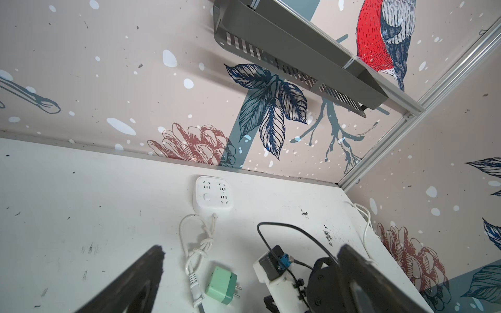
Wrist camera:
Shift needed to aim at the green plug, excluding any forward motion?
Left 1.9 inches; down 9.7 inches

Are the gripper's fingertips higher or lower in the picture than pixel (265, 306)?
Higher

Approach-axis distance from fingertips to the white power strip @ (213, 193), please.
11.5 inches

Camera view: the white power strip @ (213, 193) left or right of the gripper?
Left

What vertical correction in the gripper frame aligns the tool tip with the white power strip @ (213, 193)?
Down 7.7 inches

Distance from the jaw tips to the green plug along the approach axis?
4.4 inches

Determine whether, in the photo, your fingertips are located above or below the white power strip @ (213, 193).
Below

